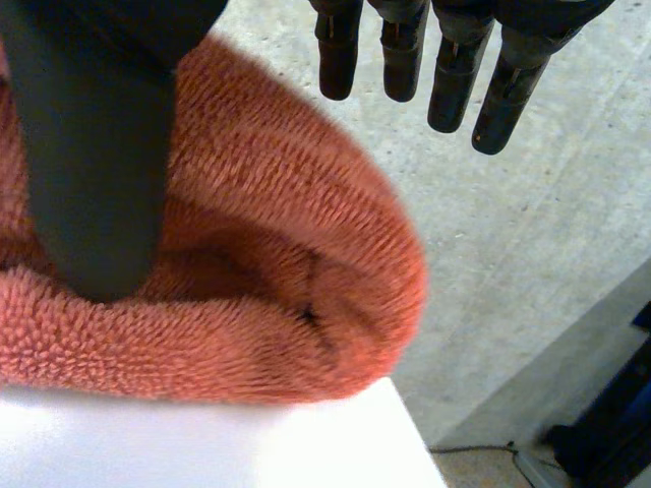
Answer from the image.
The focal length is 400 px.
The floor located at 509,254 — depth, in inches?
The depth is 30.6 inches.
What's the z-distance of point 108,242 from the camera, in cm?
Depth: 7.7 centimetres.
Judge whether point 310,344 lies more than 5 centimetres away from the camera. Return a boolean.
true
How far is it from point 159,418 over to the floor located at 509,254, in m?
~0.790 metres
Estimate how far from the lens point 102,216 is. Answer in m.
I'd estimate 0.073 metres.
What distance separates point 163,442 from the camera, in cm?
Estimated at 9.4 centimetres.
